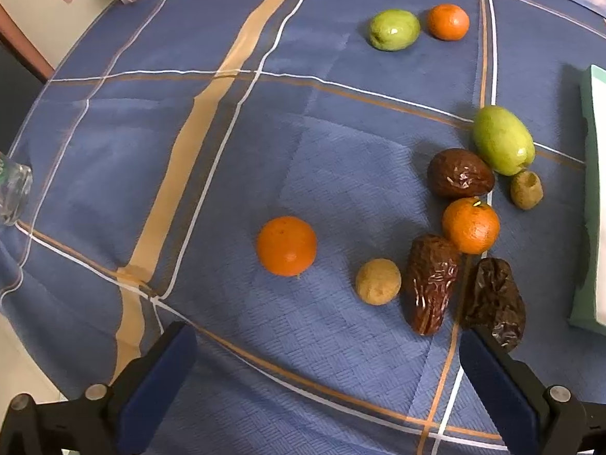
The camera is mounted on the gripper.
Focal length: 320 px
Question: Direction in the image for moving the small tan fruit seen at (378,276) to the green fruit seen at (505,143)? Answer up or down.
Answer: up

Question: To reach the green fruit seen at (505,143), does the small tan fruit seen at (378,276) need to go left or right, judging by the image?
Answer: right

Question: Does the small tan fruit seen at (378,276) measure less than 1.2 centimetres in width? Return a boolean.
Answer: false

